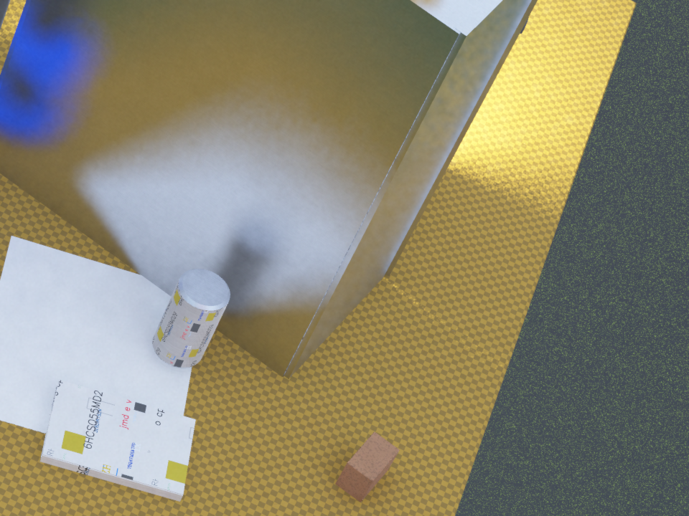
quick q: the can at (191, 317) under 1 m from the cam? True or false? false
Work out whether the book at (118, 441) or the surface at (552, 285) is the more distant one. the surface at (552, 285)
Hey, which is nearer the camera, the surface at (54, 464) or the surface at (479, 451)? the surface at (54, 464)
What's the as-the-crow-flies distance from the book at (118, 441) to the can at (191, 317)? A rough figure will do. about 0.2 m
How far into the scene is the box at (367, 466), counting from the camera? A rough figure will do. about 3.3 m
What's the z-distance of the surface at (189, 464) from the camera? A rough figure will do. about 3.3 m
